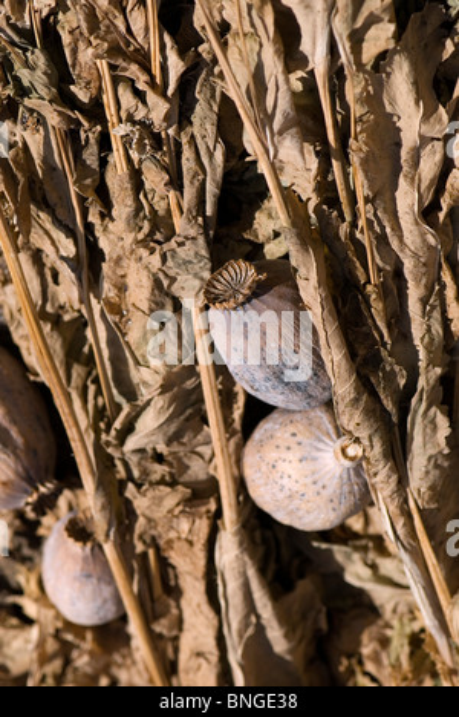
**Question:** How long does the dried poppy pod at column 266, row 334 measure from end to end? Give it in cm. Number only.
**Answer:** 5

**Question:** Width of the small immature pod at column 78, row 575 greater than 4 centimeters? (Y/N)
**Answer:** N

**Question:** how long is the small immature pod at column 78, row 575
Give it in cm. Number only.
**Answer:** 4

